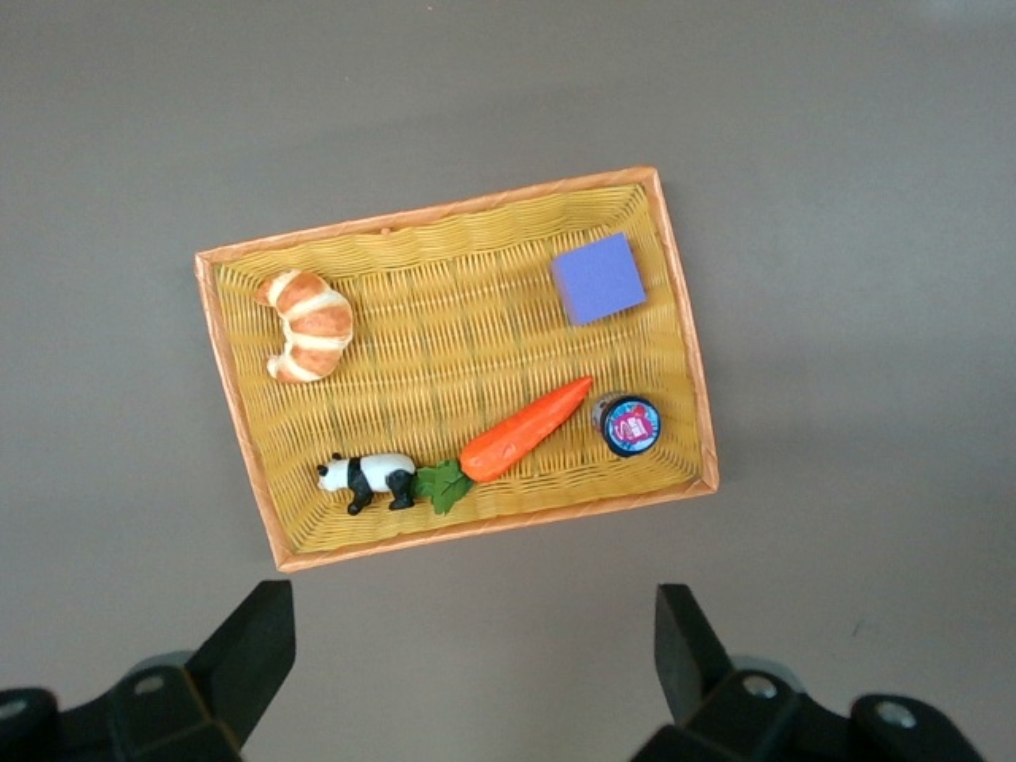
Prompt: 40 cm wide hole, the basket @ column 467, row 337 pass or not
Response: Yes.

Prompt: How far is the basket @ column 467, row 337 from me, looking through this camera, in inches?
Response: Approximately 22.8 in.

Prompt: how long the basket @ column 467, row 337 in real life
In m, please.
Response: Approximately 0.398 m.

